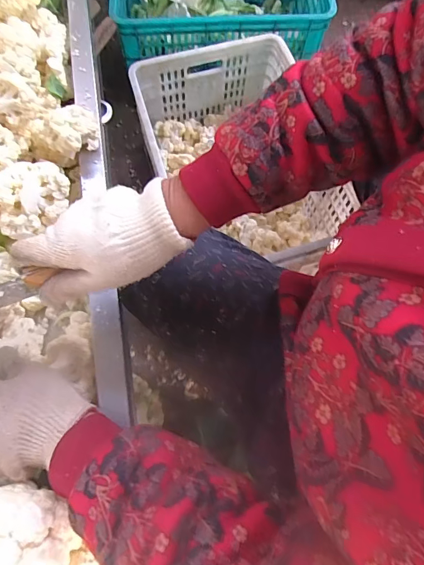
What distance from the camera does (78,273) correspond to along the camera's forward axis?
339mm

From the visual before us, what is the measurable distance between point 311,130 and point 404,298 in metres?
0.151

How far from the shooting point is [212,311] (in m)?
0.438

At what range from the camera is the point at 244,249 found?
1.681ft

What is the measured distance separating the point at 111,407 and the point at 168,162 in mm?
659

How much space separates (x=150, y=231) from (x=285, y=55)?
757 mm

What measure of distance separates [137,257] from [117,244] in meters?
0.019

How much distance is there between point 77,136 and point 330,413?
1.411ft

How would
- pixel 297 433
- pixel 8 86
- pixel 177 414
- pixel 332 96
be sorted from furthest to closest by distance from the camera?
pixel 177 414
pixel 8 86
pixel 332 96
pixel 297 433

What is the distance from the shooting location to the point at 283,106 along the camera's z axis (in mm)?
299

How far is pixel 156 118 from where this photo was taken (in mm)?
968

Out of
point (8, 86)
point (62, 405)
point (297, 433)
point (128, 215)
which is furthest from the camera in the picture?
point (8, 86)

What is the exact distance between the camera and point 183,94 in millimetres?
926

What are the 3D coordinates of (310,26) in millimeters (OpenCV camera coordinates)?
(231, -602, 889)

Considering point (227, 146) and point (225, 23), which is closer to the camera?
point (227, 146)

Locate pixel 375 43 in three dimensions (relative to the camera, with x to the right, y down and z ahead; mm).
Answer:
(117, -173, 275)

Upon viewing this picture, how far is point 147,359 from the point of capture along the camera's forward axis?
2.899ft

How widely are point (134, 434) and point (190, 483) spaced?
0.196ft

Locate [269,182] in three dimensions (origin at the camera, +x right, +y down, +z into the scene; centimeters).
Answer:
(4.6, -8.0, 31.1)

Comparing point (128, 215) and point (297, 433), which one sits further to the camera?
point (128, 215)

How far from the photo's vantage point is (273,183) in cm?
31.3

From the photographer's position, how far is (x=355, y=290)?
230 millimetres

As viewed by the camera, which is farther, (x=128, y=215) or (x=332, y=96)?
(x=128, y=215)
